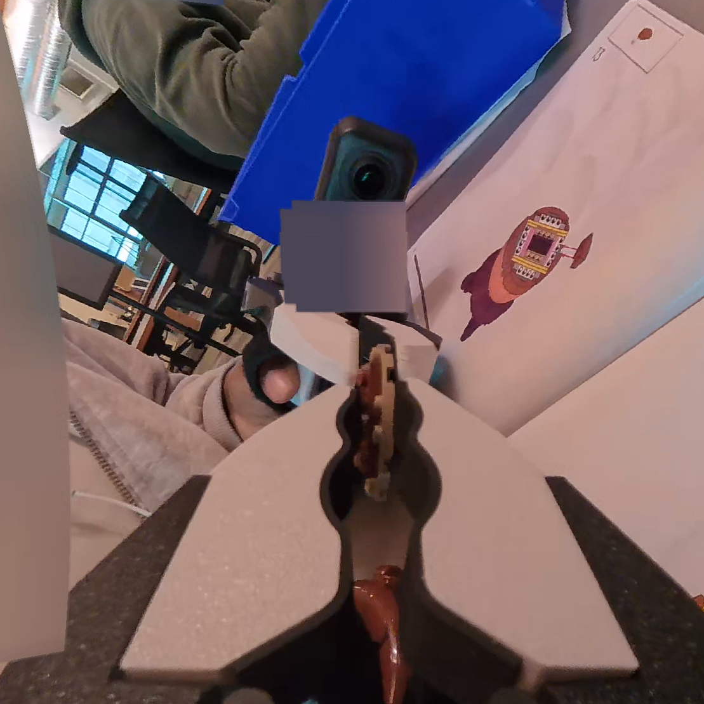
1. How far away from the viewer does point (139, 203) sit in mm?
2411mm
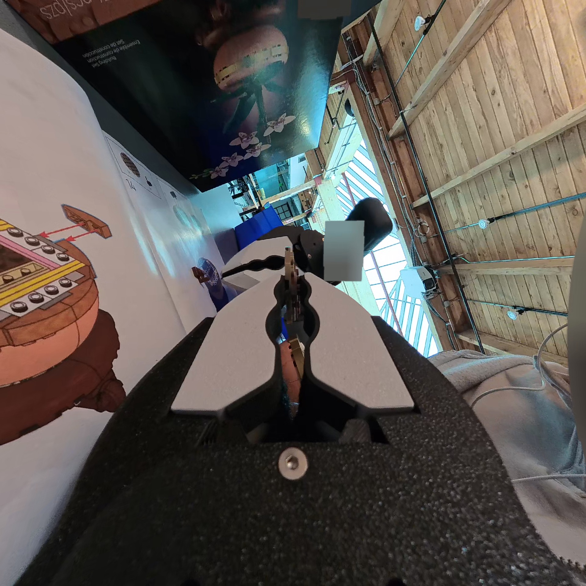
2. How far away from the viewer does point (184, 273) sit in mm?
196mm
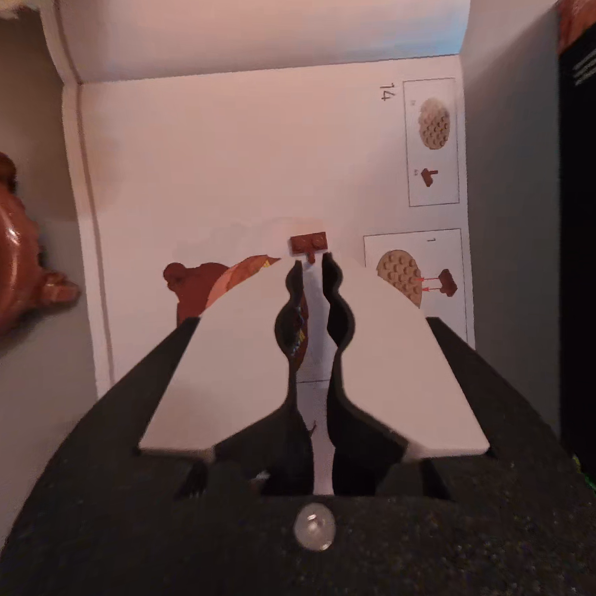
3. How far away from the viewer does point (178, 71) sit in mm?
154mm
